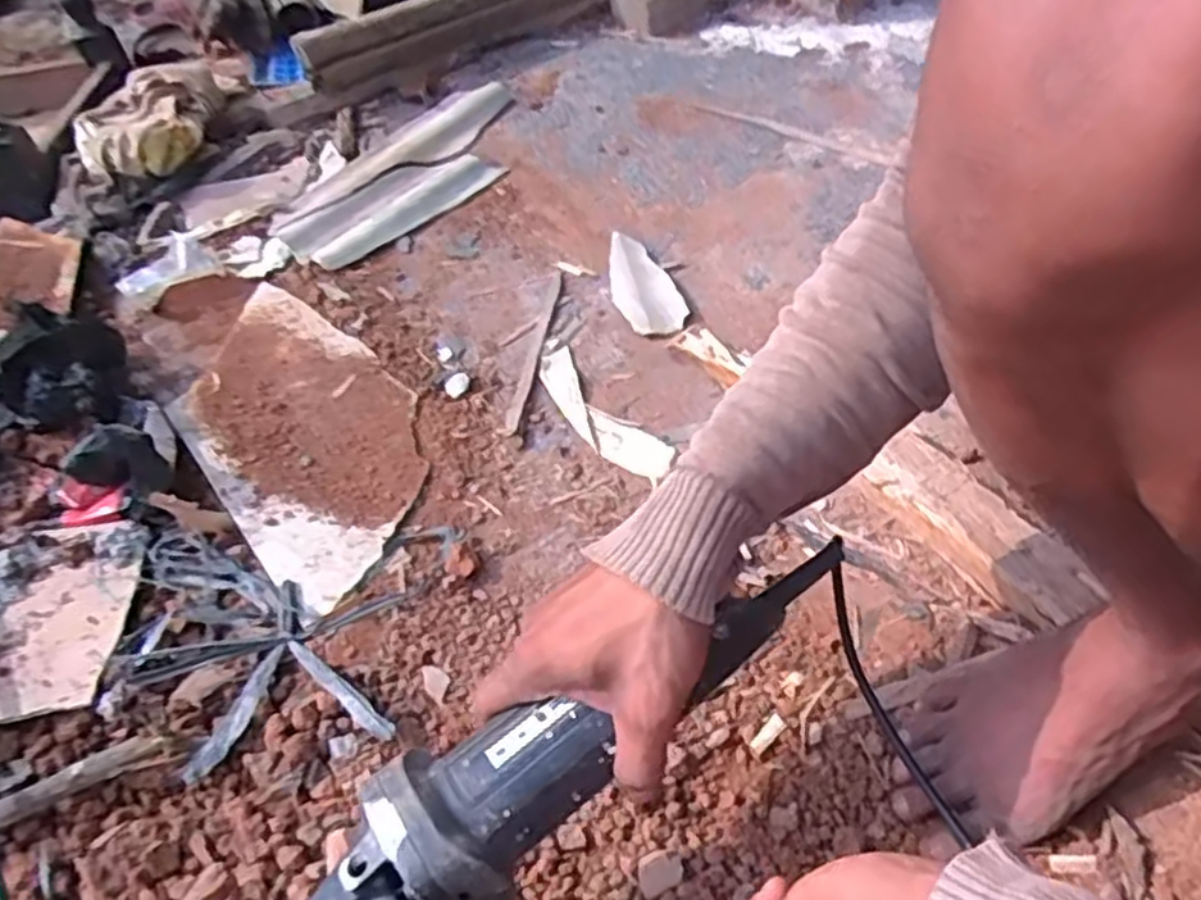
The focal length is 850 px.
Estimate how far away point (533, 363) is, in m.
0.808
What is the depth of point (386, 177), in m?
1.039
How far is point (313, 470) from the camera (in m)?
0.763
